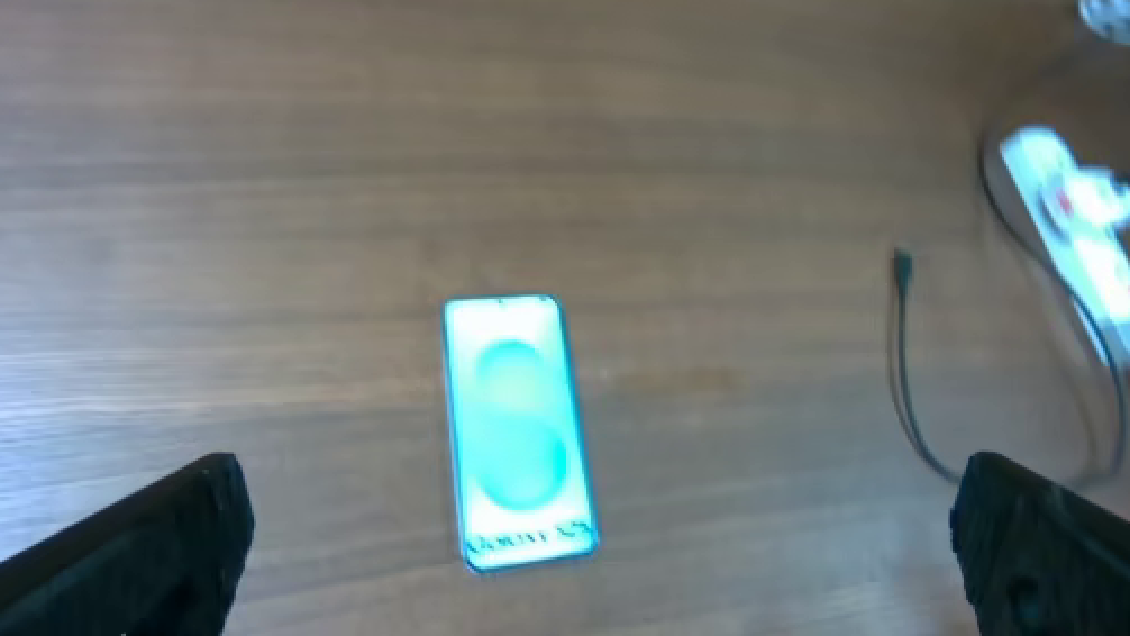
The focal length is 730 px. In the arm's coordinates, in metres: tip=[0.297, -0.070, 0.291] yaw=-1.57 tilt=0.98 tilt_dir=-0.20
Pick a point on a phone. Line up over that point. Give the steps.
Phone: pixel (520, 448)
Spot straight below the gripper: (422, 586)
Error right in the picture ≈ 0.044 m
Error up in the picture ≈ 0.070 m
Picture right, in the arm's axes = (cos(yaw), sin(yaw)) = (cos(-1.57), sin(-1.57)) = (0.001, -1.000)
Picture up, in the arm's axes = (-sin(yaw), cos(yaw)) = (1.000, 0.001)
Move = error right · picture right + error up · picture up = 0.044 · (0.001, -1.000) + 0.070 · (1.000, 0.001) = (0.070, -0.044) m
Goal = tip + move = (0.297, -0.070) + (0.070, -0.044) = (0.367, -0.114) m
Length of the move = √(0.070² + (-0.044)²) = 0.083 m
Already lined up (within 0.02 m)? 0.083 ≥ 0.02, so no
